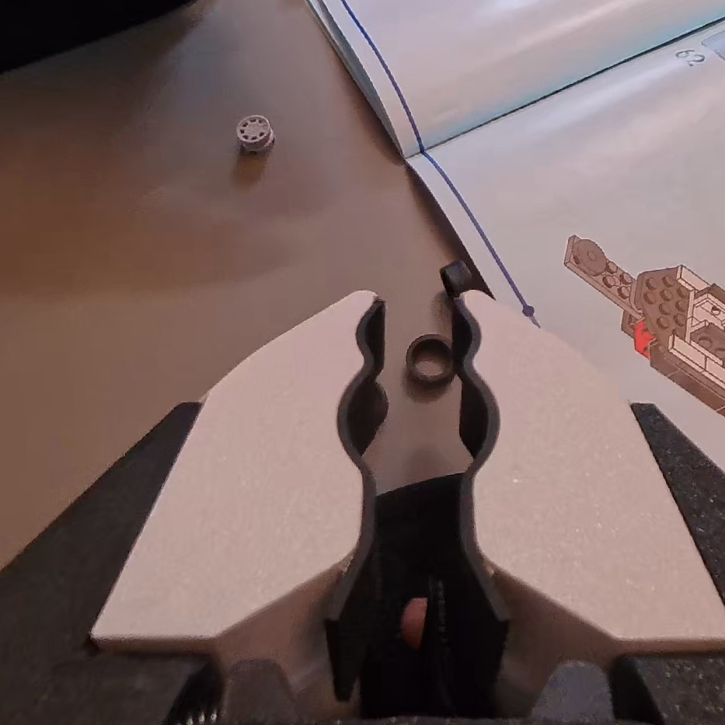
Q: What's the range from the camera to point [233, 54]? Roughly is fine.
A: The camera sees point [233, 54] at a depth of 233 millimeters.
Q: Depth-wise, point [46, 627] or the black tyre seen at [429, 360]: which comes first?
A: Comparing point [46, 627] and the black tyre seen at [429, 360], the smaller distance from the camera belongs to point [46, 627].
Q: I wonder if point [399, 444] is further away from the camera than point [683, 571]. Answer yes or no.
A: Yes
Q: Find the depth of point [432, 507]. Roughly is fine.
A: From the viewpoint of this photo, point [432, 507] is 146 millimeters away.
